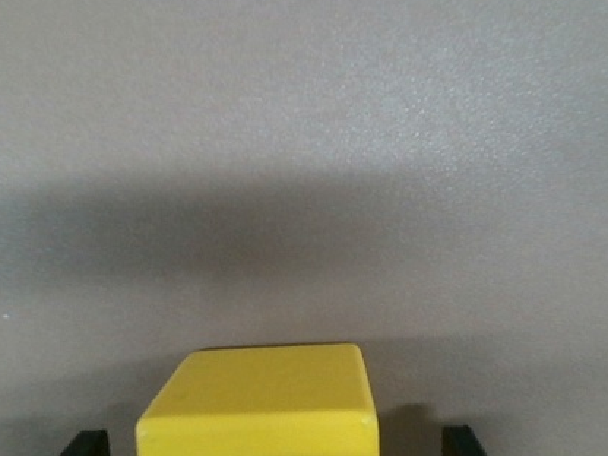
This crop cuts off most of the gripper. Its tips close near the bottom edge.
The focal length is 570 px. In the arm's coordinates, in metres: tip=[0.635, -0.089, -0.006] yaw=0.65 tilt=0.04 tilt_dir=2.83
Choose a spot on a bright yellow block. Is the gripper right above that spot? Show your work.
Bright yellow block: at (257, 440)
Spot straight below the gripper: (277, 443)
Offset right in the image ≈ -0.001 m
Offset up in the image ≈ 0.021 m
Image right, in the arm's axes = (cos(yaw), sin(yaw)) = (cos(0.65), sin(0.65)) = (0.796, 0.605)
Image up, in the arm's axes = (-sin(yaw), cos(yaw)) = (-0.605, 0.796)
Move = offset right × image right + offset up × image up = -0.001 × (0.796, 0.605) + 0.021 × (-0.605, 0.796) = (-0.014, 0.016) m
Target = tip + move = (0.635, -0.089) + (-0.014, 0.016) = (0.621, -0.073) m
Distance to move = √((-0.014)² + 0.016²) = 0.021 m
Lined up (within 0.02 m)? 0.021 ≥ 0.02, so no
